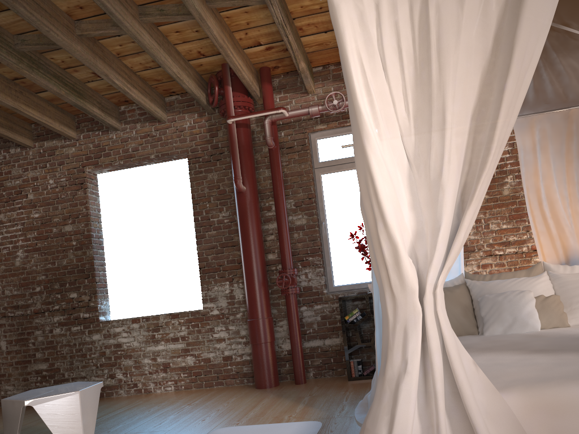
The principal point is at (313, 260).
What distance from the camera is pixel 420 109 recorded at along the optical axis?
1.82 metres

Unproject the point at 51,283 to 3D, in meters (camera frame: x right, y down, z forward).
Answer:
(-3.15, 0.29, 5.97)

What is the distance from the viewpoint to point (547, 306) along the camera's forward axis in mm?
3388

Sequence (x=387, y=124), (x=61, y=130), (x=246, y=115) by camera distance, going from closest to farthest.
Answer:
(x=387, y=124) → (x=246, y=115) → (x=61, y=130)

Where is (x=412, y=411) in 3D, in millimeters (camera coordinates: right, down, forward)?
(338, 516, 1705)

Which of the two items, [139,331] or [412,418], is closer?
[412,418]

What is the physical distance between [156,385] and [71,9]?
3.83 metres

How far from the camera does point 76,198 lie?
234 inches

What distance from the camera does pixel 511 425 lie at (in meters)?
1.74

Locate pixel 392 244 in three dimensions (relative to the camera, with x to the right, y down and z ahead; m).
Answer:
(0.28, -0.05, 1.76)

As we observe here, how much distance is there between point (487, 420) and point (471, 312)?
1.94 m

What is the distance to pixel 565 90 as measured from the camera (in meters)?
3.61

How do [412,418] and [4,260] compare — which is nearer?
[412,418]

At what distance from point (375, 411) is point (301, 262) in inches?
146

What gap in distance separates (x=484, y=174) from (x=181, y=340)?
460 centimetres

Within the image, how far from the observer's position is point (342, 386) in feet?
15.7

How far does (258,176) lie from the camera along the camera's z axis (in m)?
5.56

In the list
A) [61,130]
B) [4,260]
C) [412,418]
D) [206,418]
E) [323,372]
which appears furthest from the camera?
[4,260]

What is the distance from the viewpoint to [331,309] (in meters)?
5.35

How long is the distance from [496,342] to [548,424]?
124 centimetres

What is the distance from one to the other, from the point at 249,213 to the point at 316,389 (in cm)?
193

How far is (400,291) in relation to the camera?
1769 millimetres

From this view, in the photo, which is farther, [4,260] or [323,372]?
[4,260]
